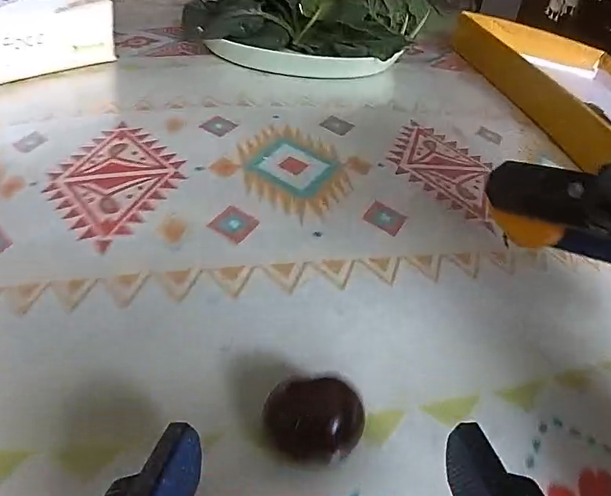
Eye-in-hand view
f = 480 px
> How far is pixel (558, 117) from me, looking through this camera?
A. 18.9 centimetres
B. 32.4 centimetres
B
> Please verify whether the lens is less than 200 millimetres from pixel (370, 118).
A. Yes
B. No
B
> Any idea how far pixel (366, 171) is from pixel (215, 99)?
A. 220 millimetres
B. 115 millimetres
B
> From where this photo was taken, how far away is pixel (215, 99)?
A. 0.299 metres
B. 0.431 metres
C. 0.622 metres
A
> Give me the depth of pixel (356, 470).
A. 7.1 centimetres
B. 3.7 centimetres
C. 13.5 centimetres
C
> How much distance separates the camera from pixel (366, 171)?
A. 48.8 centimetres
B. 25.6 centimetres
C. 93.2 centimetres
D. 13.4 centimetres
B
